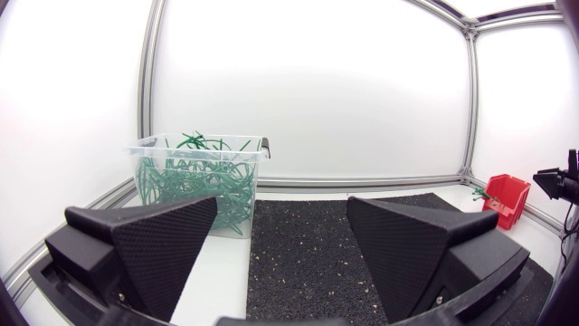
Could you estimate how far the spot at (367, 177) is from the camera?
Estimated at 26.1 in.

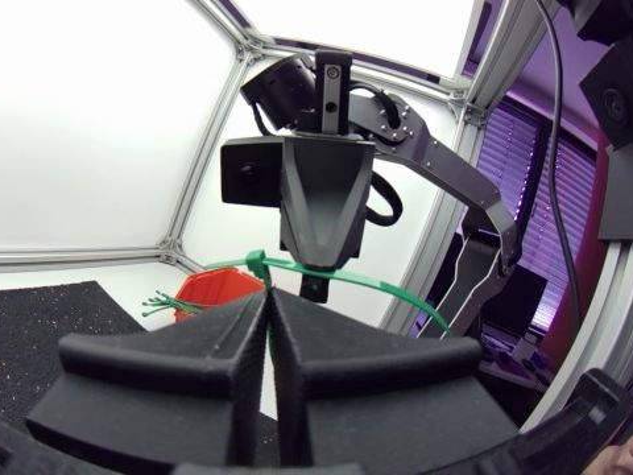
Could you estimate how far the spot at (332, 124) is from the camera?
Estimated at 6.2 in.

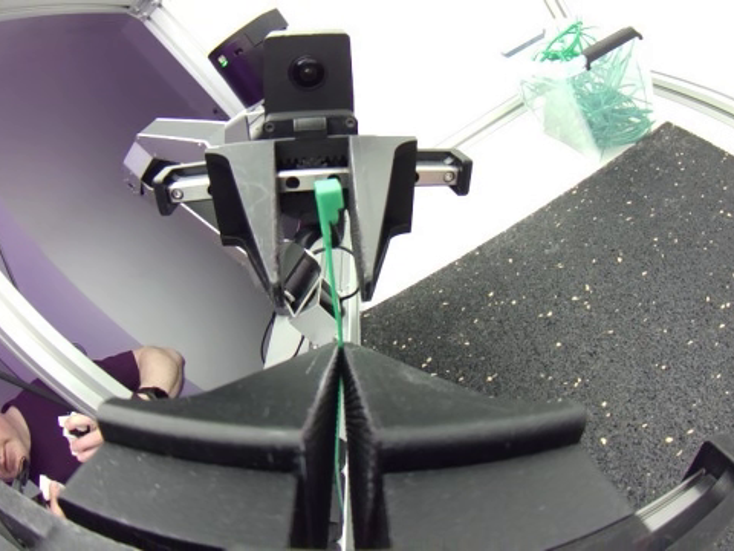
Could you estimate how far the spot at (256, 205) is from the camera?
Estimated at 4.7 in.

